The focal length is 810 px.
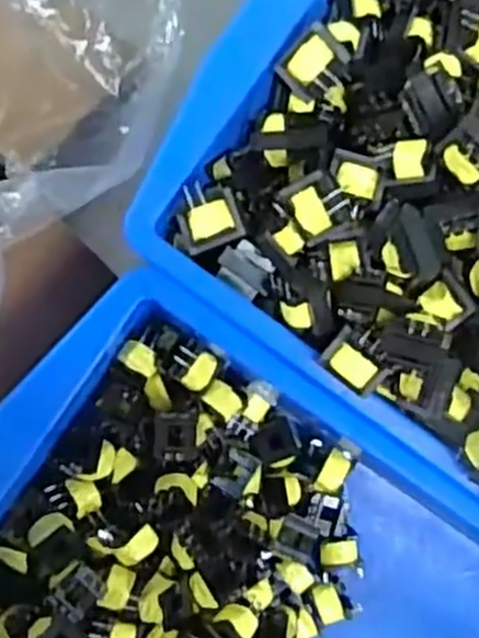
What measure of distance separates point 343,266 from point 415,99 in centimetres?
6.6

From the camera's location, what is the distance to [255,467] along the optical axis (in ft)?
1.183

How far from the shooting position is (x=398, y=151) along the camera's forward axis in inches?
12.00

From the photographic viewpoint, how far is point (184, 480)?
0.350 metres

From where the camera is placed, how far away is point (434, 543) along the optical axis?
15.57 inches

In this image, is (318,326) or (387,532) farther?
(387,532)

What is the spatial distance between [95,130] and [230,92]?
0.195 ft

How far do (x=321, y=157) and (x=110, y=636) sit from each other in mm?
214

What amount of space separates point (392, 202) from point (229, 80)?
78 millimetres

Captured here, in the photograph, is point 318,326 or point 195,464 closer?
point 318,326

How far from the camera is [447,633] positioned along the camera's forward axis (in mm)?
406

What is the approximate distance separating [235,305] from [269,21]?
0.111 m

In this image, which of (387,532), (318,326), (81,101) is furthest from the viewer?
(387,532)

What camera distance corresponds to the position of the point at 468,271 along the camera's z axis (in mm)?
311

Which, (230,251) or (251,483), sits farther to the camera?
(251,483)

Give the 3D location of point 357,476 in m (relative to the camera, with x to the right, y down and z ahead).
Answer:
(0.058, 0.078, 0.391)

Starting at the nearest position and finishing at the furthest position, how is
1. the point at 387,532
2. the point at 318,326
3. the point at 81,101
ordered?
the point at 318,326
the point at 81,101
the point at 387,532

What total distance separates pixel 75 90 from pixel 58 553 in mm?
193

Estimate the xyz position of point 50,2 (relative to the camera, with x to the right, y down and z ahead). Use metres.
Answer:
(-0.078, -0.131, 0.354)

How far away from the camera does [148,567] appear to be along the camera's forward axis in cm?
34.6

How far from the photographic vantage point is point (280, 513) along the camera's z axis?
37.0 centimetres

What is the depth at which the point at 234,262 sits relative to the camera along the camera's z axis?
1.048 ft

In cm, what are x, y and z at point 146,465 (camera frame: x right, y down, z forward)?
(-4.0, 6.3, 34.7)
